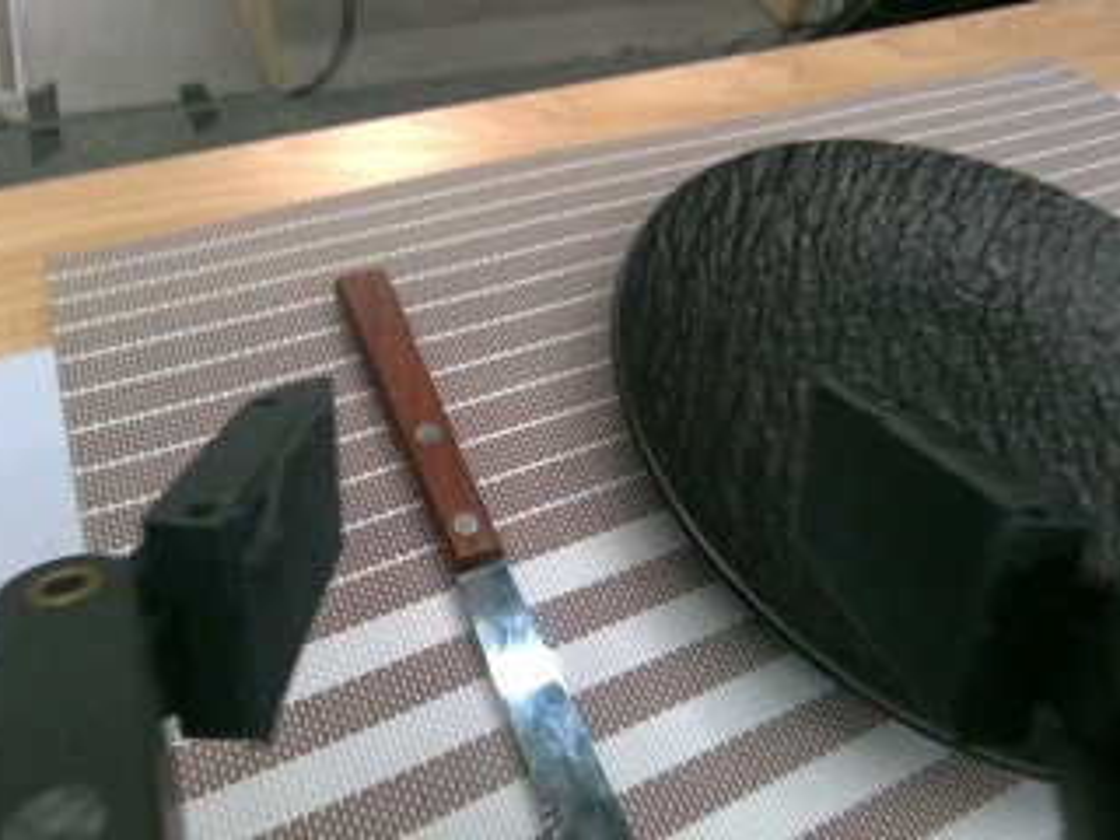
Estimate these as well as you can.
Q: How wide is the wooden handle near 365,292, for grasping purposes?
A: 15 mm.
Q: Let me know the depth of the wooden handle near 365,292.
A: 222 mm.
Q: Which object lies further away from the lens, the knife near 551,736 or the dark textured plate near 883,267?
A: The dark textured plate.
